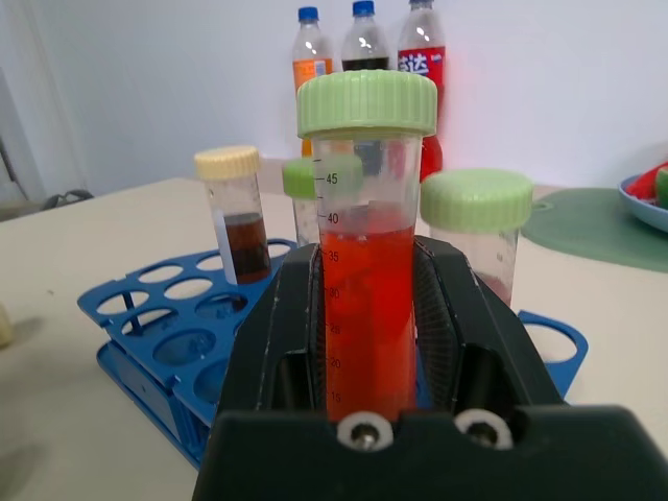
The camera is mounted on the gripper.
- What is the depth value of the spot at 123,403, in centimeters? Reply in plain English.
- The depth of the spot at 123,403 is 21.7 cm.
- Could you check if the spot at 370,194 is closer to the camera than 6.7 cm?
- no
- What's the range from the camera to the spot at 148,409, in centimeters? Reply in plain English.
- The spot at 148,409 is at a depth of 19.9 cm.
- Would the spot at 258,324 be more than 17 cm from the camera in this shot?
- no
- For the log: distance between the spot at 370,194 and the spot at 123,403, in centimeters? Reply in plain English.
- The direct distance between the spot at 370,194 and the spot at 123,403 works out to 19.7 cm.
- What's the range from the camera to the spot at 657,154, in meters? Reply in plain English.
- The range from the camera to the spot at 657,154 is 0.450 m.
